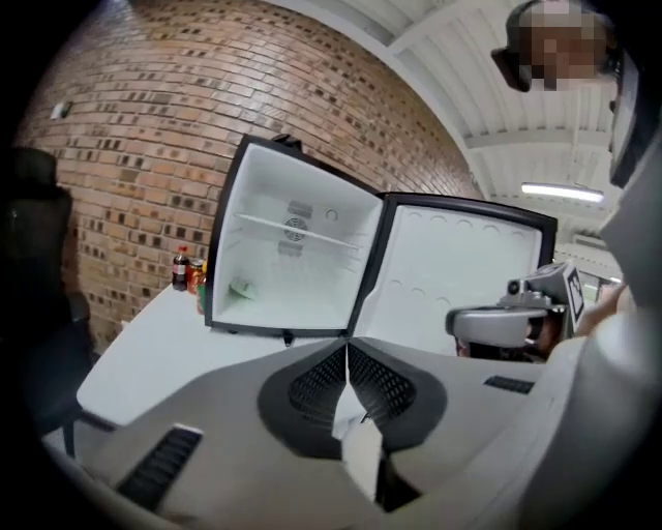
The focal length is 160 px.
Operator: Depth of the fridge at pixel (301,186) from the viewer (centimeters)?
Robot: 43.7
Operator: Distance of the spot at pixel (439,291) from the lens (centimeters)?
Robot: 30.2
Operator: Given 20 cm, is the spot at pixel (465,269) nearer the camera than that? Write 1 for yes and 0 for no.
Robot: 0
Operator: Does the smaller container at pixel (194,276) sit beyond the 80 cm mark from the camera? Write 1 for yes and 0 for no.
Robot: 0
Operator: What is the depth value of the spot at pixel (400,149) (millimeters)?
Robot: 911
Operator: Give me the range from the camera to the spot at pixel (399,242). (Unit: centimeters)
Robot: 37.5
